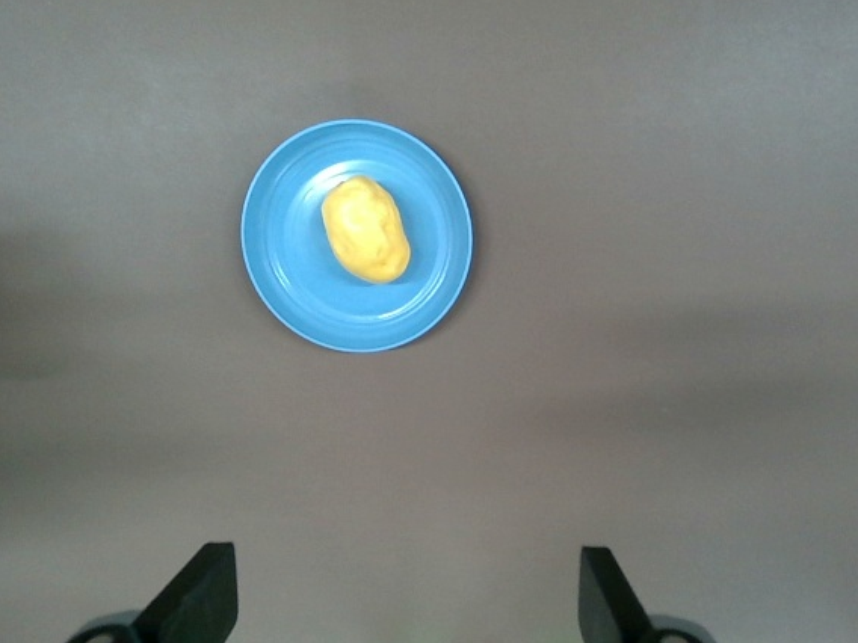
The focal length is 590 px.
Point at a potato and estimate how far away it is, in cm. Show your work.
Pixel: (360, 212)
Edges: (348, 180), (382, 282)
Size in pixels = √((382 − 348)² + (282 − 180)²) = 108 px
Actual size ≈ 8.6 cm
Depth = focal length × actual size ÷ size in pixels = 590 × 8.6 ÷ 108 = 47.0 cm
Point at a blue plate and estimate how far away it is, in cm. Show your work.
Pixel: (336, 310)
Edges: (357, 119), (357, 350)
Size in pixels = 350 − 119 = 231 px
Actual size ≈ 19.9 cm
Depth = focal length × actual size ÷ size in pixels = 590 × 19.9 ÷ 231 = 50.8 cm
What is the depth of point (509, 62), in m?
0.488
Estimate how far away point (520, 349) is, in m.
0.552
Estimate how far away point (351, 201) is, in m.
0.466
